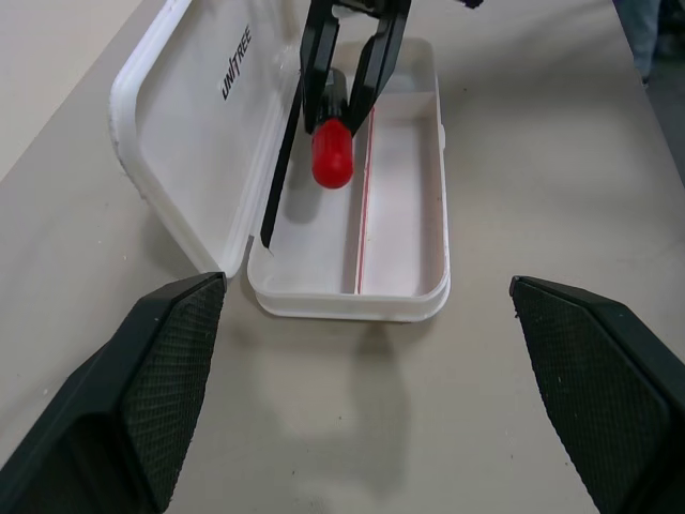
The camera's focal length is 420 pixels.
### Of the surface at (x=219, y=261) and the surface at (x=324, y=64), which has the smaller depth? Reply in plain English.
The surface at (x=219, y=261).

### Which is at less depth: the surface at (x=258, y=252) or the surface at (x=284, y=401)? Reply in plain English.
The surface at (x=284, y=401) is nearer.

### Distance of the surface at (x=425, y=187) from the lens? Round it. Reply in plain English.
0.19 m or so.

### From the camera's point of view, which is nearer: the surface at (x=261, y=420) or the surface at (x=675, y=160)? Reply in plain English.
The surface at (x=261, y=420).

